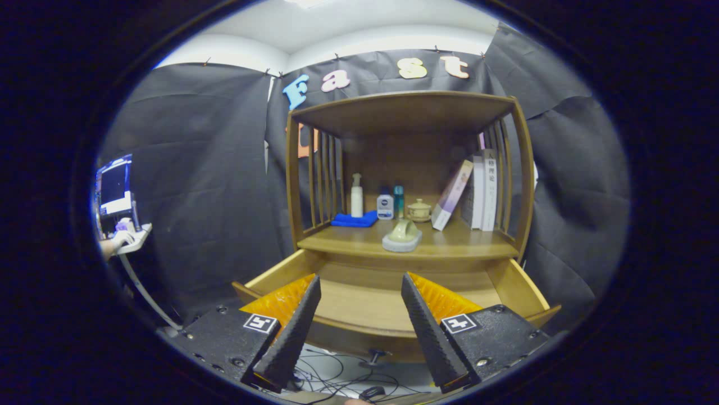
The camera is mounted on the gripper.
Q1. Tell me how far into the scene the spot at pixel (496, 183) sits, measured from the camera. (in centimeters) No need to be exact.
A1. 42

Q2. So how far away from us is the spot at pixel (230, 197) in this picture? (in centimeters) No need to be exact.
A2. 95

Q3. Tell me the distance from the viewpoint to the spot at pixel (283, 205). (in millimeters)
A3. 1272

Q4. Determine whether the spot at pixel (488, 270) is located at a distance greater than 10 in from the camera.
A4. yes

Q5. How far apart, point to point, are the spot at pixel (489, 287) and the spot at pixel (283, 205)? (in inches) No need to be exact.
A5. 53

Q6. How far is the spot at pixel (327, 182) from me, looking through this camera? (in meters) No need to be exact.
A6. 0.61

